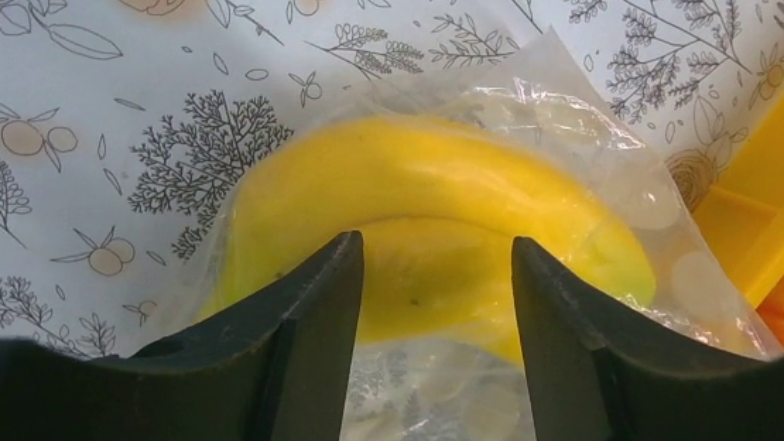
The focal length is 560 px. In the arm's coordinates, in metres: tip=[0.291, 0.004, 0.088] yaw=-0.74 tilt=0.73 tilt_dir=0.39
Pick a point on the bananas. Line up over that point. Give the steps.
Bananas: at (424, 191)
Spot straight below the gripper: (417, 231)
Offset right in the image ≈ 0.005 m
Offset up in the image ≈ 0.010 m
Image right, in the arm's axes = (cos(yaw), sin(yaw)) = (cos(-0.74), sin(-0.74)) = (0.738, -0.674)
Image up, in the arm's axes = (-sin(yaw), cos(yaw)) = (0.674, 0.738)
Move = offset right × image right + offset up × image up = 0.005 × (0.738, -0.674) + 0.010 × (0.674, 0.738) = (0.010, 0.004) m
Goal = tip + move = (0.291, 0.004) + (0.010, 0.004) = (0.301, 0.008) m
Length of the move = √(0.010² + 0.004²) = 0.011 m
Lined up already (within 0.02 m)? 0.011 < 0.02, so yes
